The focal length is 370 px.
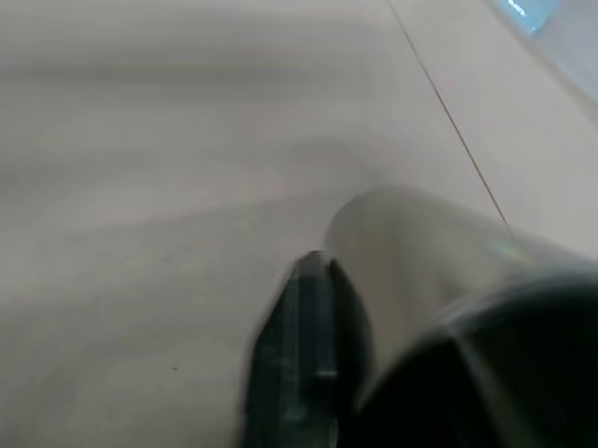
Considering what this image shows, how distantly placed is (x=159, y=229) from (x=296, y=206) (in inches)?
2.03

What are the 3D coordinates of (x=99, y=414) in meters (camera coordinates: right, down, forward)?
(-0.049, 0.050, 0.093)

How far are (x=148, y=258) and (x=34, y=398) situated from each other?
45 mm

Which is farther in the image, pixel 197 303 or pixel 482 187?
pixel 482 187

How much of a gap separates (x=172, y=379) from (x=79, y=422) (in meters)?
0.02

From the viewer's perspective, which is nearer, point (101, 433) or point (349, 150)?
point (101, 433)

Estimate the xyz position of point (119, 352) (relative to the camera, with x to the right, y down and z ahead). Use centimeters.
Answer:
(-4.7, 3.6, 10.0)

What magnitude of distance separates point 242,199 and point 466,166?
0.13m

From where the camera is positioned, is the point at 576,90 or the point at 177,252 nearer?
the point at 177,252

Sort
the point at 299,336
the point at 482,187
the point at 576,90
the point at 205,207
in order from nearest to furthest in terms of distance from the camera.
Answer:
1. the point at 299,336
2. the point at 205,207
3. the point at 482,187
4. the point at 576,90

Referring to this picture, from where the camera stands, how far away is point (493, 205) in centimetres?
19.1

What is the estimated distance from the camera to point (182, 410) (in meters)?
0.10

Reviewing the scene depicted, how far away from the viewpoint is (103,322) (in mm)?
101

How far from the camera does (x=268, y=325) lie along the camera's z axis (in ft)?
0.24

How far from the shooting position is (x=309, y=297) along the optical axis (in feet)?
0.24

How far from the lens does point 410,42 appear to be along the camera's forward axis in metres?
0.22

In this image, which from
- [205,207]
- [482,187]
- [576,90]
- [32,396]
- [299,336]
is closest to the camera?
[299,336]

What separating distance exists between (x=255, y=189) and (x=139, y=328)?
0.209 ft

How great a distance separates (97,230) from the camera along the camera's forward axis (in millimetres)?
112

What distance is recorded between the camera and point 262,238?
0.435ft

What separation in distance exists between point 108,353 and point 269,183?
0.08 metres

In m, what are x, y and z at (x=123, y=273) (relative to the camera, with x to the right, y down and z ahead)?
(-0.050, 0.015, 0.109)

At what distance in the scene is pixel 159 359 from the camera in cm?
10.2
